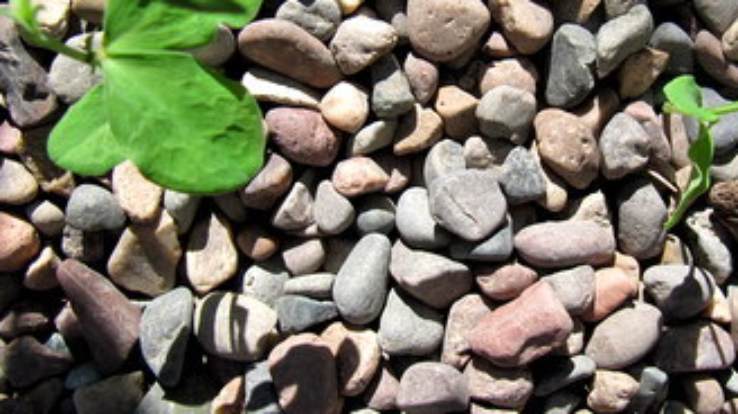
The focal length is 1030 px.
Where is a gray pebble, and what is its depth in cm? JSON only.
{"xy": [167, 334], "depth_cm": 18.8}
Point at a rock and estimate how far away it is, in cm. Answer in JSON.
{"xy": [100, 313], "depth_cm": 18.9}
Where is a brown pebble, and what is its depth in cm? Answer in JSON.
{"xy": [5, 241], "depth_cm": 19.0}
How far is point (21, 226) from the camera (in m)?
0.192
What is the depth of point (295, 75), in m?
0.194
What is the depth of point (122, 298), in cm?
19.3
